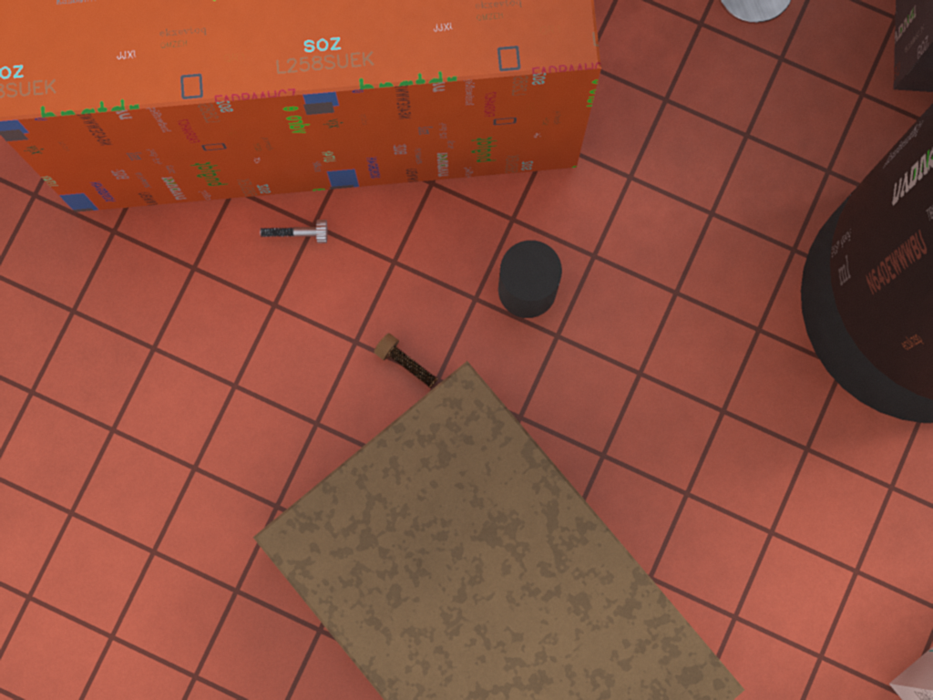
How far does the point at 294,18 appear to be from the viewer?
0.402 m

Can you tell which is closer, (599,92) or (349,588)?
(349,588)

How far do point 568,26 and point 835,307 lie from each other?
0.112 metres

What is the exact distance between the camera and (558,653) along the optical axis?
43.1 cm

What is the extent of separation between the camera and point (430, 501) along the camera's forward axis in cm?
43.8

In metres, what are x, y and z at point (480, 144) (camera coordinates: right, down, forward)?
(0.004, -0.059, 0.456)

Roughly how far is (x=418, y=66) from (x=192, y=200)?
0.114m

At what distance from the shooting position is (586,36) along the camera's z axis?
401 mm

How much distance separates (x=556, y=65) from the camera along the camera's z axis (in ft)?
1.311

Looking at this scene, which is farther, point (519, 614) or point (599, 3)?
point (599, 3)

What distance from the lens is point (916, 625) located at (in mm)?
467

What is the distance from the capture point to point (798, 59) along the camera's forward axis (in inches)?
19.51

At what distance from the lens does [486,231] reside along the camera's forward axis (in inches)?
19.16

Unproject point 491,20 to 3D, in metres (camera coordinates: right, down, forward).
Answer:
(0.006, -0.083, 0.402)

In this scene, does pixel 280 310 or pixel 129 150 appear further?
pixel 280 310

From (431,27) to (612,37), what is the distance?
0.111 meters

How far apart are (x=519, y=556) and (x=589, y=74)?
13.1 cm
